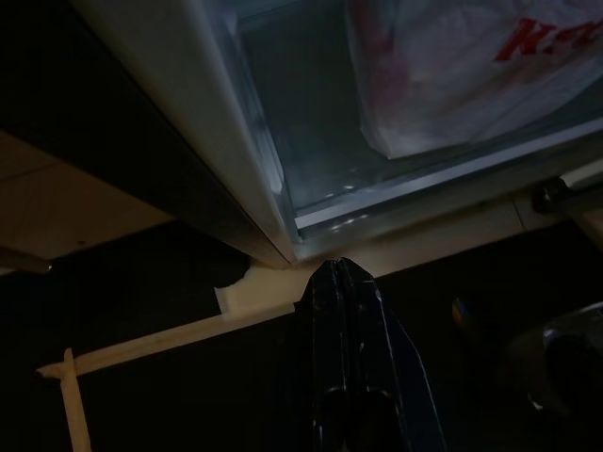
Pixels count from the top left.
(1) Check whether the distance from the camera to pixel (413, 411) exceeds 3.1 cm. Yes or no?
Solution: yes
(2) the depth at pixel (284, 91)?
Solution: approximately 37.5 cm
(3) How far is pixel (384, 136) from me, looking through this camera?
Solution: approximately 33.7 cm
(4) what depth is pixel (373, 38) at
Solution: approximately 29.5 cm
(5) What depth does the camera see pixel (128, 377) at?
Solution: approximately 60.8 cm
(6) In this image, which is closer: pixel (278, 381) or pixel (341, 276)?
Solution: pixel (278, 381)
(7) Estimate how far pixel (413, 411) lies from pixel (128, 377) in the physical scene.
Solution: approximately 65.9 cm
